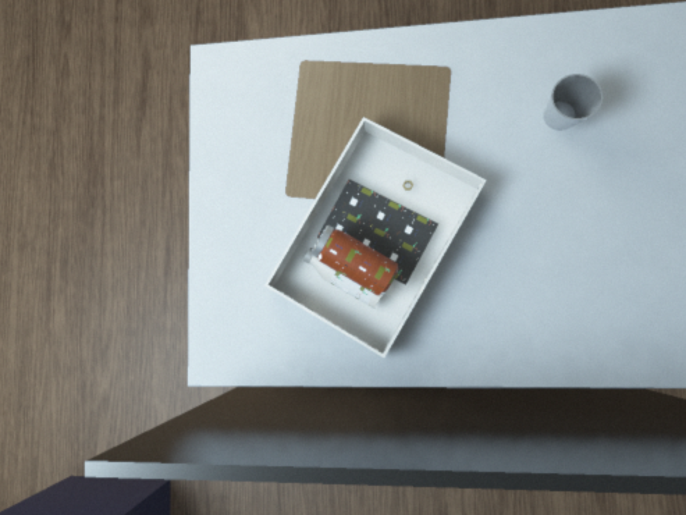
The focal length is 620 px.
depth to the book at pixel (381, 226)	4.0 feet
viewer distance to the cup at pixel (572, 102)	4.1 feet
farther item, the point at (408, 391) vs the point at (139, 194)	the point at (139, 194)
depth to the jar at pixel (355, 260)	3.7 feet
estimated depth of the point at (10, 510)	5.5 feet
